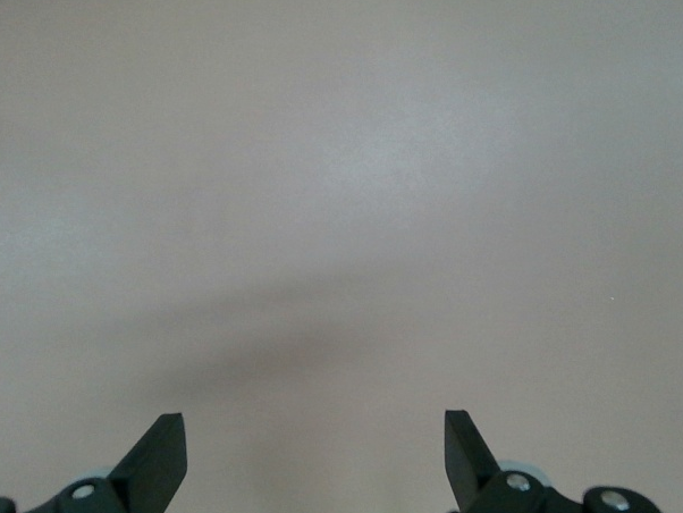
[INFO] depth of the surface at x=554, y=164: 0.609 metres
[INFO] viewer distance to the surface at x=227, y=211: 0.619 metres
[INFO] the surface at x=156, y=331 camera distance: 0.637 metres
